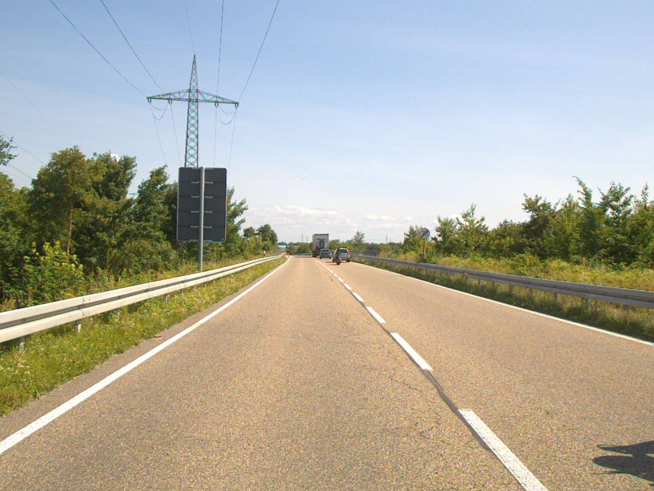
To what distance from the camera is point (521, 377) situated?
331 inches

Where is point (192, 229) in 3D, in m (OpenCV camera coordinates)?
(-6.23, -0.71, 31.78)

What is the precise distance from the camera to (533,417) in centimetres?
634

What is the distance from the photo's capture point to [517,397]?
7.13m

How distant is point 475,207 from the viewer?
2220 inches

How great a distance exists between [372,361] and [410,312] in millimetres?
7480

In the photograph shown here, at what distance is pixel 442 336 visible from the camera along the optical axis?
12201 millimetres

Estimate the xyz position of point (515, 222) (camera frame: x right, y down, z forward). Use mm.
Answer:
(13791, -1590, 50924)

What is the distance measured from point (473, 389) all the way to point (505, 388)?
1.42 feet

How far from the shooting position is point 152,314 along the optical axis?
1309 cm

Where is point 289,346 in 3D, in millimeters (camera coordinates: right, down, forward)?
(-588, 1499, 10656)

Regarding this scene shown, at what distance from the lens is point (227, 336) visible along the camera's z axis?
38.9ft

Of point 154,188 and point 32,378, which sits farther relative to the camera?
point 154,188

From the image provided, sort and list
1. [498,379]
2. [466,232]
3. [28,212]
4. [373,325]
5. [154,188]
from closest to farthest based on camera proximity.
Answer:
[498,379] → [373,325] → [28,212] → [154,188] → [466,232]

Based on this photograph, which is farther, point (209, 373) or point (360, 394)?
point (209, 373)

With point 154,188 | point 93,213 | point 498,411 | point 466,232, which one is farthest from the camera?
point 466,232

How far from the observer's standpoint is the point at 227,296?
21.3m

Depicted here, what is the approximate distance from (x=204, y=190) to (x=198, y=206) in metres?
0.77

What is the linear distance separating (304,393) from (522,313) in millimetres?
10748

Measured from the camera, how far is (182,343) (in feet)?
35.8

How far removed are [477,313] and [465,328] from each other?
128 inches

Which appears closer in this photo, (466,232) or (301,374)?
(301,374)

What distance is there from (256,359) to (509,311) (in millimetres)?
9536
